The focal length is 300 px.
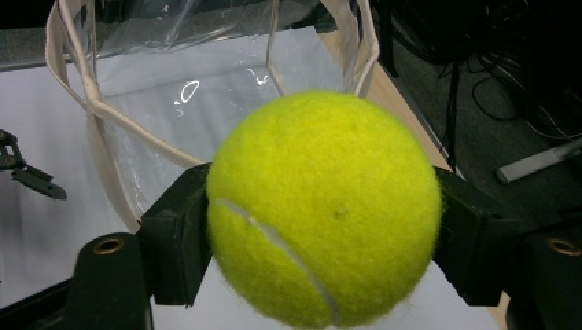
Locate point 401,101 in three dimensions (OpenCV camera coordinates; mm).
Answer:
(191, -109, 512)

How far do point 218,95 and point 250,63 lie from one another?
0.252 ft

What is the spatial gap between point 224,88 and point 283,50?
12.6 cm

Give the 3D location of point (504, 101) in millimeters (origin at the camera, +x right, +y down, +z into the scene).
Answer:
(1067, -316, 1476)

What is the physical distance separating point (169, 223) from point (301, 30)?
0.51 m

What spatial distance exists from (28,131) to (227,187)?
41.1 cm

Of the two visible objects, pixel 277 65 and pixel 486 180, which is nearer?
pixel 277 65

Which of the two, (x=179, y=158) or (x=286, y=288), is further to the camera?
(x=179, y=158)

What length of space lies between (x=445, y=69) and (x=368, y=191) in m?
1.72

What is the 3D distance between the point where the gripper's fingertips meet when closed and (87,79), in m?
0.13

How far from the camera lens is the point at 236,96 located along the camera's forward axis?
16.86 inches

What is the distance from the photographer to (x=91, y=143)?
173 millimetres

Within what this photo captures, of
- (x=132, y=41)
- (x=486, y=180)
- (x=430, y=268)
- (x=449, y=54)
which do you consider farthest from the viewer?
(x=449, y=54)

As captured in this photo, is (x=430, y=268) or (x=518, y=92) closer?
(x=430, y=268)

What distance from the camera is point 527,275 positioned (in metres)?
0.06

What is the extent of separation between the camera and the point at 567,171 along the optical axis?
52.83 inches

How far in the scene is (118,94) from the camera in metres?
0.40

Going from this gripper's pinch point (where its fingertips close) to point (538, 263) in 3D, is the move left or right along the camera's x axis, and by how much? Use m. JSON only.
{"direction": "right", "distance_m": 0.040}

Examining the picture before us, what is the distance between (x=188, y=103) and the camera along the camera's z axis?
0.41 metres

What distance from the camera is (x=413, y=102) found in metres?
1.35

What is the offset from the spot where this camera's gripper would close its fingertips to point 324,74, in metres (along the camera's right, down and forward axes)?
(0.046, -0.150, 0.366)

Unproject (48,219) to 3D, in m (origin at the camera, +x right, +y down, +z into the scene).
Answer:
(-0.258, 0.058, 0.316)

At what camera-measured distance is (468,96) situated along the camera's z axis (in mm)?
1449

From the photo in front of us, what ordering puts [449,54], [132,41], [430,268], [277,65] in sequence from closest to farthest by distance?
[430,268] < [132,41] < [277,65] < [449,54]

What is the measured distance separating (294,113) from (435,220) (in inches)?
1.75

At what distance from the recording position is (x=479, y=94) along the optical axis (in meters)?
1.47

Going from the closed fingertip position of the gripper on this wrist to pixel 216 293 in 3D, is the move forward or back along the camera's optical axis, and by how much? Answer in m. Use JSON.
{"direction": "forward", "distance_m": 0.200}
